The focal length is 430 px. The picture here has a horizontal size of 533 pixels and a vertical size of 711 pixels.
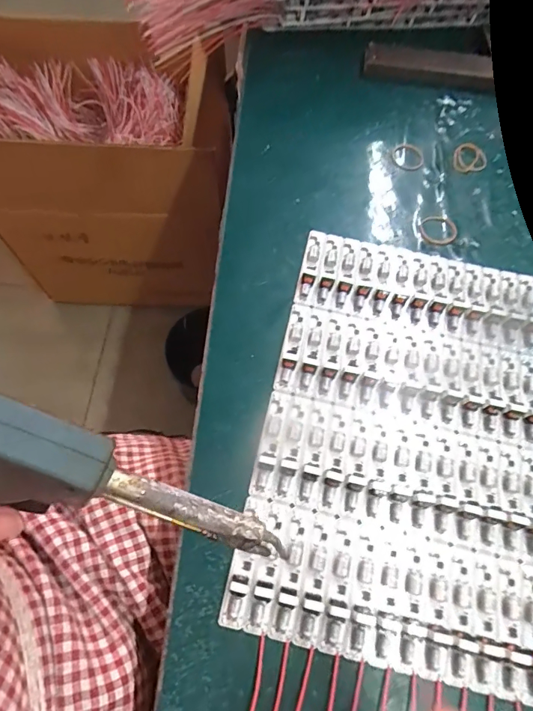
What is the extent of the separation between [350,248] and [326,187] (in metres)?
0.075

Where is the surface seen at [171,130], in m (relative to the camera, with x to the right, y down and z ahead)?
(-0.184, -0.438, 0.834)

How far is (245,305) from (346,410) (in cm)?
11.4

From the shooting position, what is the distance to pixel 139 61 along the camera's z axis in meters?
0.867

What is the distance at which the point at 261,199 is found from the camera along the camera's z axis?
0.389 meters

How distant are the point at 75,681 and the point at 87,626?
3.7 centimetres

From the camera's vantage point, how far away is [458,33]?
0.454 meters

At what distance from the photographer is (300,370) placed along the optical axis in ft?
1.038

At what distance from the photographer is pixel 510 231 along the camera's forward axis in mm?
378

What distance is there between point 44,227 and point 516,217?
859mm

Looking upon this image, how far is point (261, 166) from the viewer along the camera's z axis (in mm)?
400

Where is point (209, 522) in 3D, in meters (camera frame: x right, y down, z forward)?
(-0.027, 0.081, 0.206)

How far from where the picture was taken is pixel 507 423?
0.999 ft

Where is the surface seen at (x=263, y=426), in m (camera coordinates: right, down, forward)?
(-0.002, 0.050, 0.301)

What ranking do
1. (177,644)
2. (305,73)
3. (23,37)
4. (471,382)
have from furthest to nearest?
1. (23,37)
2. (305,73)
3. (471,382)
4. (177,644)

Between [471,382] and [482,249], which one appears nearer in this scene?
[471,382]

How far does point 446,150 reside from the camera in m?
0.415

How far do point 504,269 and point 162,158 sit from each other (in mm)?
538

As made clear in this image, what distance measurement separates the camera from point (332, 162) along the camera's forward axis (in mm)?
412

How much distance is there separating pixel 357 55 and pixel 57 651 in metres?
0.600

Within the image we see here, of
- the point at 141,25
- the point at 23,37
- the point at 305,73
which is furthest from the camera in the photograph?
the point at 23,37

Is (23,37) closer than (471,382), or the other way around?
(471,382)

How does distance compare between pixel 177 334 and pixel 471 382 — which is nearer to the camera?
pixel 471 382
